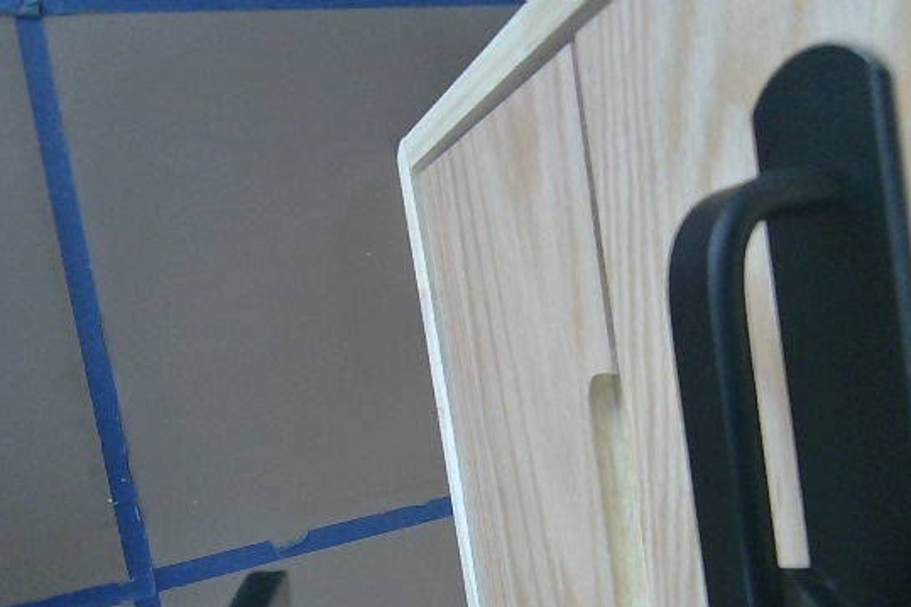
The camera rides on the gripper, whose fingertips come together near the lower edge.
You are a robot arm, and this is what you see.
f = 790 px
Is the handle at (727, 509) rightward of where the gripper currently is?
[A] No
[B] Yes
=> B
